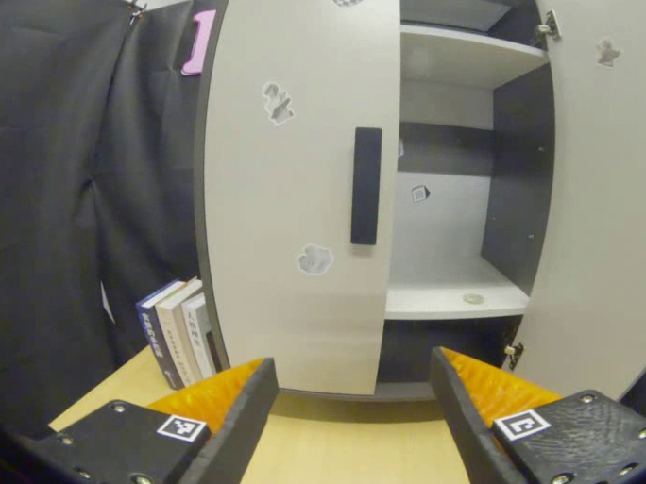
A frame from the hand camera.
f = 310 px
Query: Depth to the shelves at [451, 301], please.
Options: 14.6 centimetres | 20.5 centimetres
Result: 20.5 centimetres
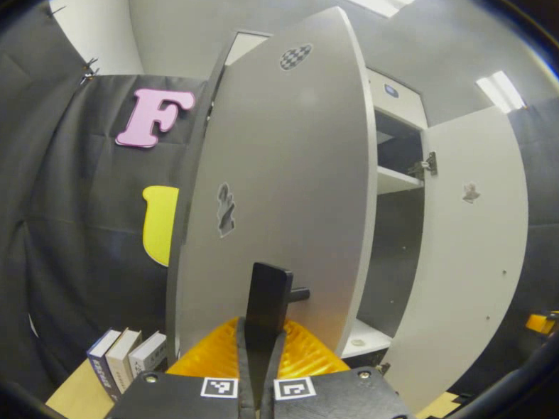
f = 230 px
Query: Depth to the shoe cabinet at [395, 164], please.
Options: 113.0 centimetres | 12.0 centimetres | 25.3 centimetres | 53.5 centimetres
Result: 25.3 centimetres
